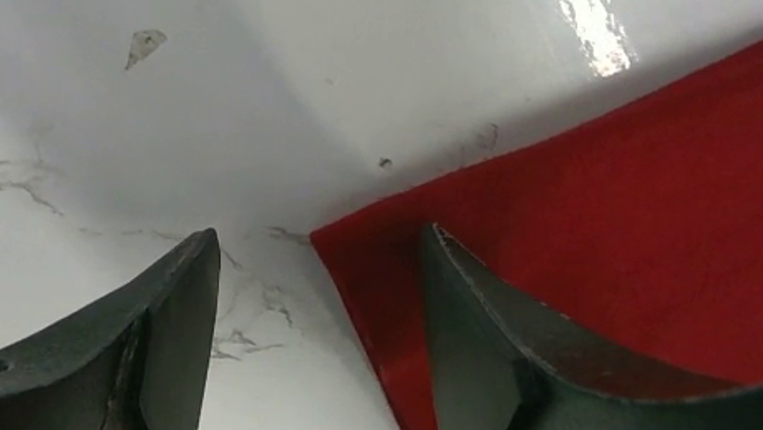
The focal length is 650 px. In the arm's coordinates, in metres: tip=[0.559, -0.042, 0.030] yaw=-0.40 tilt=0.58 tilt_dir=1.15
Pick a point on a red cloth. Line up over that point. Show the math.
Red cloth: at (675, 221)
Where the gripper would land: (315, 221)
Gap right in the image ≈ 0.089 m
Gap up in the image ≈ 0.001 m
Image right, in the arm's axes = (cos(yaw), sin(yaw)) = (cos(-0.40), sin(-0.40)) = (0.921, -0.389)
Image up, in the arm's axes = (-sin(yaw), cos(yaw)) = (0.389, 0.921)
Move = gap right · image right + gap up · image up = 0.089 · (0.921, -0.389) + 0.001 · (0.389, 0.921) = (0.082, -0.034) m
Target = tip + move = (0.559, -0.042) + (0.082, -0.034) = (0.641, -0.076) m
Distance to move = √(0.082² + (-0.034)²) = 0.089 m
Lined up before the move (within 0.02 m)? 0.089 ≥ 0.02, so no
